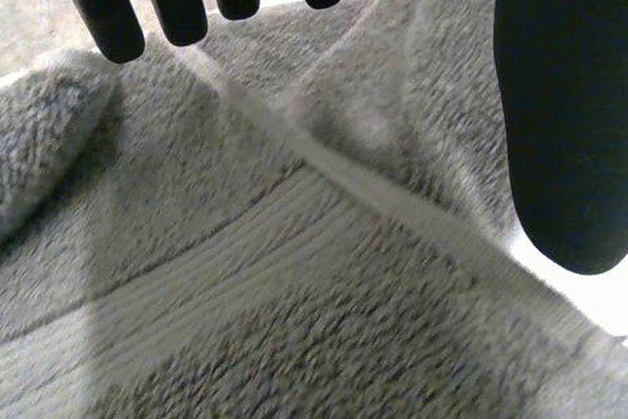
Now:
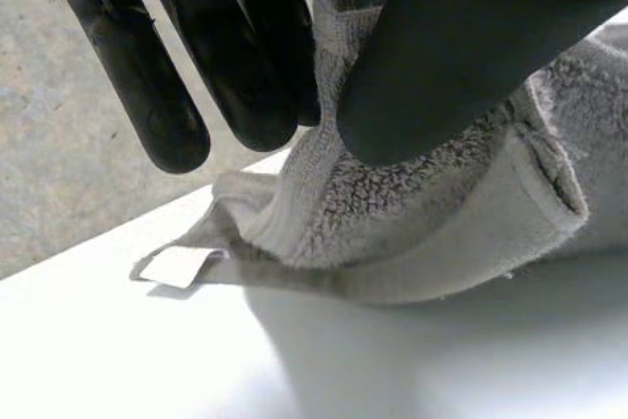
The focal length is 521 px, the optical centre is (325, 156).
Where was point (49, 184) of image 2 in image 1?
out of view
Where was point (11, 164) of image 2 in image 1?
out of view
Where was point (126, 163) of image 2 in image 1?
[32, 8]
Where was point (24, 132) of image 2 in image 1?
out of view
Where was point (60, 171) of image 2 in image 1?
out of view
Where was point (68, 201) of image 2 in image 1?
out of view
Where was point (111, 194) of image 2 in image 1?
[17, 38]
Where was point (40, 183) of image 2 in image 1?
out of view
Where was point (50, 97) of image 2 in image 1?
out of view
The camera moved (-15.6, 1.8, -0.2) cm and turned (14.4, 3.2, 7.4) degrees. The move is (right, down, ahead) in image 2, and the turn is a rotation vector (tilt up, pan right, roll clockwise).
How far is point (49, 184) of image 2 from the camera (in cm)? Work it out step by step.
Match in image 1: out of view, so can't triangulate
Depth: about 57.5 cm
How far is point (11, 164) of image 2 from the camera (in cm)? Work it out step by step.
Match in image 1: out of view, so can't triangulate
Depth: about 55.6 cm
